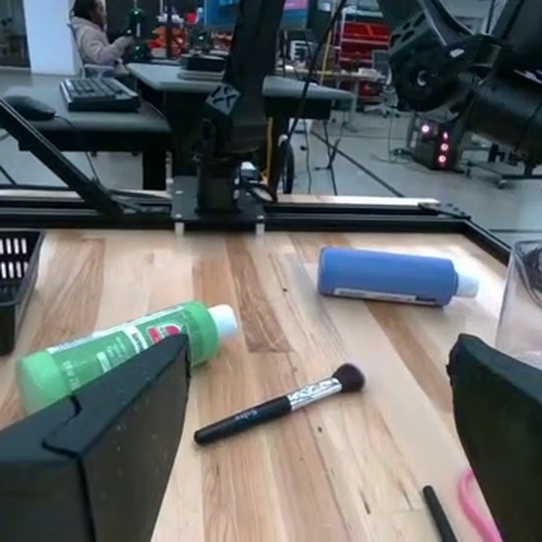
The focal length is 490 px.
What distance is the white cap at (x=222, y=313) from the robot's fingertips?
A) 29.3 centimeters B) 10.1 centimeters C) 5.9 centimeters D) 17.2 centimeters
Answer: A
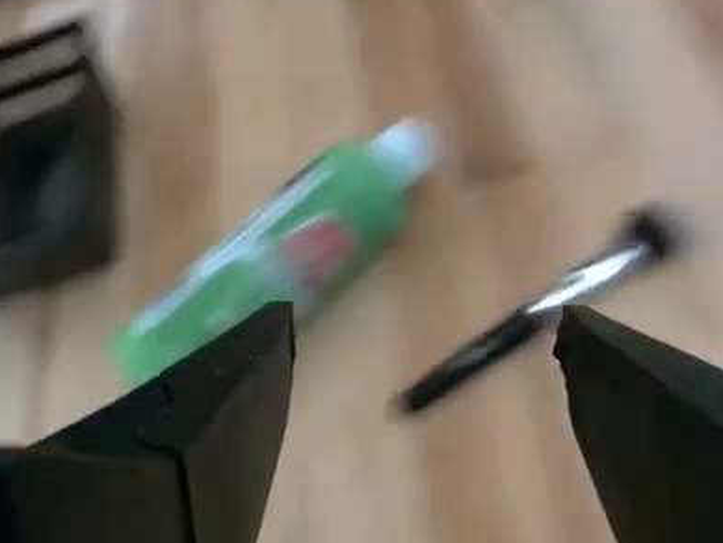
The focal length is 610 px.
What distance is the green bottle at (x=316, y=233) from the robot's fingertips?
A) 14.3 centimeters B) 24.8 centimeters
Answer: A
